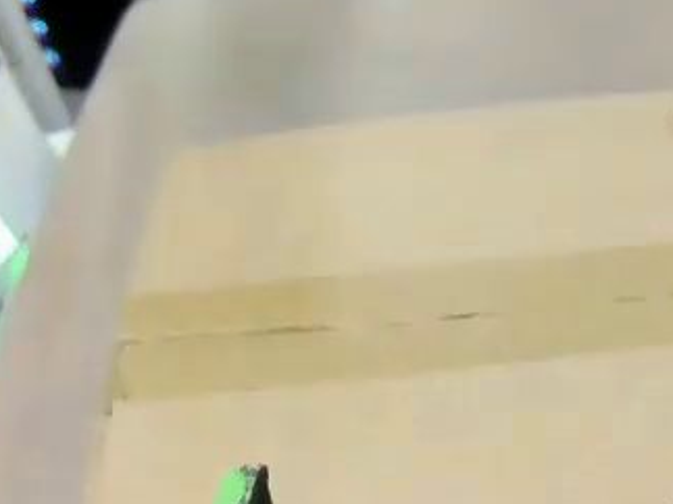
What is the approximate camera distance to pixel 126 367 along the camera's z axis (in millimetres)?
268

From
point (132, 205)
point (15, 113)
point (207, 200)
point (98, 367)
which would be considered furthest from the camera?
point (15, 113)

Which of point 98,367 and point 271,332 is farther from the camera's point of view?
point 98,367

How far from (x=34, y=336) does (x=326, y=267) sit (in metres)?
0.246

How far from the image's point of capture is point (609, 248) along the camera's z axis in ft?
0.861

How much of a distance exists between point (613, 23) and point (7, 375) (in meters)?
0.503

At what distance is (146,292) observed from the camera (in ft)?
0.957

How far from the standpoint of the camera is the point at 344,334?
0.852 feet

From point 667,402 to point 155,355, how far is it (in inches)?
6.96

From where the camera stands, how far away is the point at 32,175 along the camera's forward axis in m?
0.684

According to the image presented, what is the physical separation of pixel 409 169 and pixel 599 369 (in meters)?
0.122

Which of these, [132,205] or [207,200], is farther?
[132,205]

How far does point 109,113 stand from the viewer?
0.587 metres

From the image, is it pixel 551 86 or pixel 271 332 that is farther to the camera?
pixel 551 86

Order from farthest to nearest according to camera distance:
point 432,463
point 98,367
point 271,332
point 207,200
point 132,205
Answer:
point 132,205, point 98,367, point 207,200, point 271,332, point 432,463

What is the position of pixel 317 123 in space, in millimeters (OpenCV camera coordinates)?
(-14, -89, 521)

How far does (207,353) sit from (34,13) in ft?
7.384

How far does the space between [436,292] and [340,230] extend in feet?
0.167

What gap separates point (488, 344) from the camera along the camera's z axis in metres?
0.245

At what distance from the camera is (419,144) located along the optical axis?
0.322m

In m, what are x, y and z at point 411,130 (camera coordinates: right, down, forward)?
(0.032, -0.054, 0.330)

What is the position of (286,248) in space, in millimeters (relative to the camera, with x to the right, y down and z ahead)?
(-20, -1, 294)

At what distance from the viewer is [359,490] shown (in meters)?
0.218
